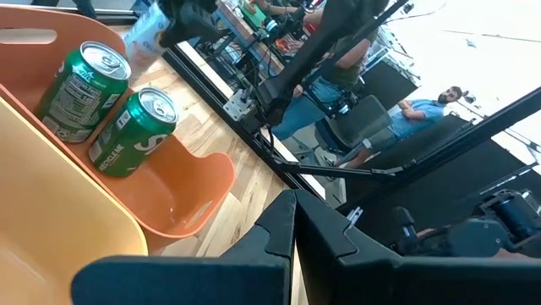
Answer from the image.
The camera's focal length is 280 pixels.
How long is the green can at 136,131 at its longest point in centimetres? A rough figure will do. Just the number.
=> 13
I'm trying to tell which is farther from the camera, the silver soda can at 145,50 or the green can at 136,131.
=> silver soda can
Can I get the width of the green can at 136,131 in centimetres? A rough figure will do. Just the number.
=> 6
